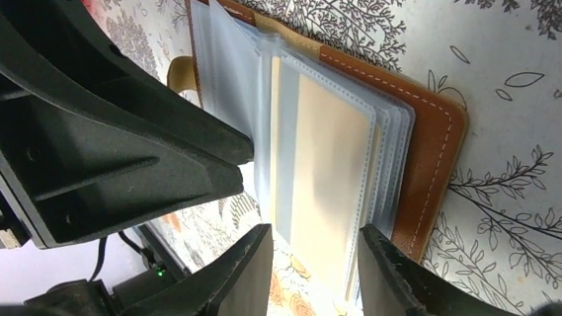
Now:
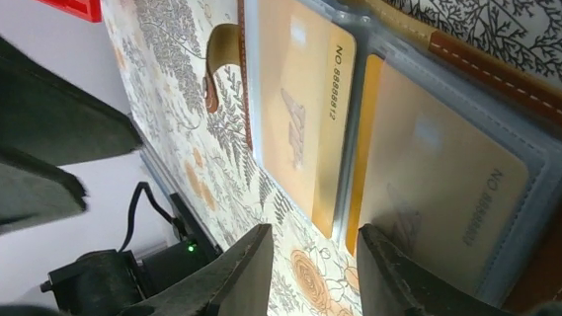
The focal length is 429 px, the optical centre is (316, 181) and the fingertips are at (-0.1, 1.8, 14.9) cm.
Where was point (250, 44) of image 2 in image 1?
[202, 69]
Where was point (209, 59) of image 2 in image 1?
[171, 87]
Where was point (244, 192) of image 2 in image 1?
[205, 206]
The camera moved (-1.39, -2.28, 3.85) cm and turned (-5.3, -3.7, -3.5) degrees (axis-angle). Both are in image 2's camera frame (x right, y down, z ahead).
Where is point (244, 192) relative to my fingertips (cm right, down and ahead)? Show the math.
In image 1: (205, 206)
Lens distortion: small
Without the rotation = (205, 206) rotated by (5.3, 3.7, 3.5) degrees = (234, 160)
Shift in y = 160 − 192 = -32 px
Pixels from centre = 160 − 181 = -21 px
Depth = (focal length × move down − pixels from centre × move ahead) / shift = (429 × (-2.28) − (-21) × 3.85) / (-32) = (-978.12 − (-80.85)) / (-32) = -897.27 / (-32) = 28.0 cm
Right of the camera = (x − centre x) × depth / focal length = (244 − 316) × 28.0 / 429 = -4.7 cm
Down from the camera = (y − centre y) × depth / focal length = (192 − 181) × 28.0 / 429 = 0.7 cm
From the fingertips = (right, down, depth) − fingertips = (-4.7, 0.7, 28.0) − (-0.1, 1.8, 14.9) = (-4.6, -1.1, 13.1) cm
Between the fingers? no
